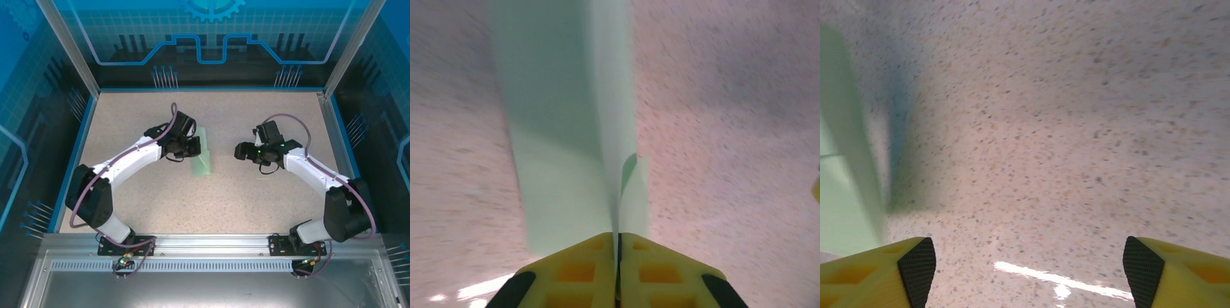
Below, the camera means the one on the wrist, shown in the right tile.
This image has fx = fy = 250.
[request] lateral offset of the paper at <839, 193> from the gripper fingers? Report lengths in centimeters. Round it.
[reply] left by 14
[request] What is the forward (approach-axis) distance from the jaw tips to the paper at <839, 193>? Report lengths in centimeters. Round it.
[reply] 8
